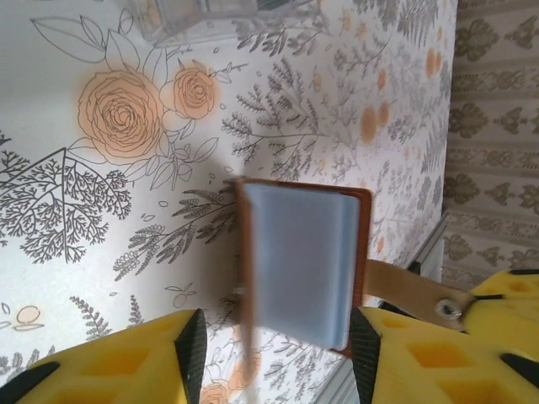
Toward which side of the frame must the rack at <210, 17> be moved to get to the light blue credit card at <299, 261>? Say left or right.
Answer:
right
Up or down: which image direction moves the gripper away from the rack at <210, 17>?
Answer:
down
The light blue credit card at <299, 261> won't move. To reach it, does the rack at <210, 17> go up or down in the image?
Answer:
down
